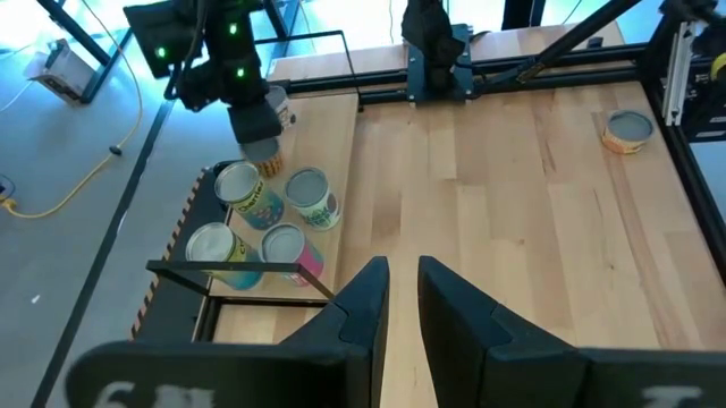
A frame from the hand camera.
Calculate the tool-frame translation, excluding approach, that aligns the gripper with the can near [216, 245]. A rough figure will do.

left: 21 cm / down: 16 cm

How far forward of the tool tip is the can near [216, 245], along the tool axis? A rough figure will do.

35 cm

